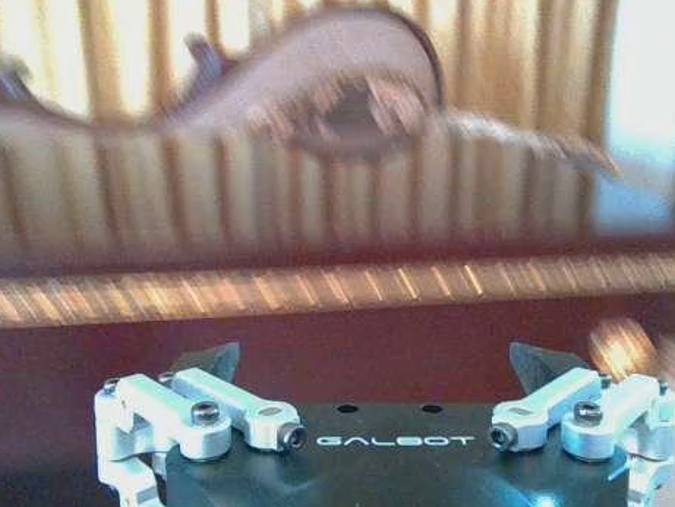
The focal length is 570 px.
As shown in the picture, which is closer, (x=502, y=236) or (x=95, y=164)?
(x=502, y=236)

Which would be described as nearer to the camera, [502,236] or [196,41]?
[502,236]

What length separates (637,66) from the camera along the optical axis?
77.70 inches

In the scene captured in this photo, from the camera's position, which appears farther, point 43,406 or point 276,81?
point 276,81

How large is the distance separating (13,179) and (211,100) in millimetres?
1415

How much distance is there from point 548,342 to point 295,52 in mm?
1601

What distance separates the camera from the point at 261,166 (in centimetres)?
54.3

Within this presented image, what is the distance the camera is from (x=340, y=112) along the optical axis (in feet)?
5.371

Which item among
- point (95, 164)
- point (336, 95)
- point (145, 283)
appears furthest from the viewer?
point (336, 95)

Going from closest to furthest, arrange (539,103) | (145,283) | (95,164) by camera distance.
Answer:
(145,283)
(95,164)
(539,103)

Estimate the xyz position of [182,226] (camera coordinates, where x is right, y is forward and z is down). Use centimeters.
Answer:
(-10.2, 38.0, -1.8)

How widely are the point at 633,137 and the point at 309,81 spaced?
3.890 ft

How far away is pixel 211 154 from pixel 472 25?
214.1 cm

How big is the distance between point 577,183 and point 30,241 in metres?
0.424

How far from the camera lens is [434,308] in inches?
14.77

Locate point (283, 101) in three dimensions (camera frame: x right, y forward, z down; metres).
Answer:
(-0.157, 1.649, -0.442)

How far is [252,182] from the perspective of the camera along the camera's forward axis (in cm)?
48.9

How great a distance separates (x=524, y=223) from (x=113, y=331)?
275 millimetres

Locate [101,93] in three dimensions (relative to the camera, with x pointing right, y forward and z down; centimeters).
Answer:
(-96.0, 231.3, -65.6)

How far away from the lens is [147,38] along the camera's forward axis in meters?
2.253

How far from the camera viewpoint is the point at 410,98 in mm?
1671

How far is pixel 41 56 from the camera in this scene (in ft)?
7.354

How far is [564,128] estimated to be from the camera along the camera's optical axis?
8.568ft
